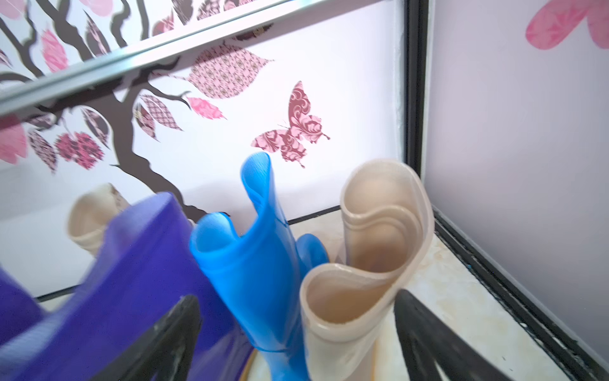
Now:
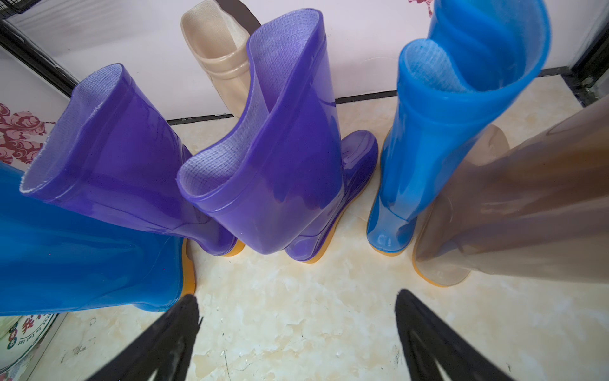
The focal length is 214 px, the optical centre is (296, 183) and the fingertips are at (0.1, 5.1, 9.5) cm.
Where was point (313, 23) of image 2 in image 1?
[164, 204]
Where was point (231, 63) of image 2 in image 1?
[99, 238]
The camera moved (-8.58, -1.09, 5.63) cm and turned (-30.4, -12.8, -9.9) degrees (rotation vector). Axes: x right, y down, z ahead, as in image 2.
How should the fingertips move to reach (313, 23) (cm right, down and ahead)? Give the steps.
In image 1: (164, 204)
Lens distortion: small
Without the rotation = (164, 204) rotated by (30.4, 12.8, 9.9) degrees = (221, 68)
Parallax in x = 221 − 313 = -92 px
Pixels from centre = 221 − 296 = -75 px
Depth = (focal length × move right − pixels from centre × move ahead) ÷ parallax = (214 × (-8.58) − (-75) × 5.63) ÷ (-92) = (-1836.12 − (-422.25)) ÷ (-92) = -1413.87 ÷ (-92) = 15.4 cm
Right of the camera ≈ 1.2 cm
Down from the camera ≈ -10.7 cm
From the fingertips = (right, down, depth) − fingertips = (1.2, -10.7, 15.4) − (0.1, 5.1, 9.5) = (1.1, -15.8, 5.9) cm
Between the fingers? no
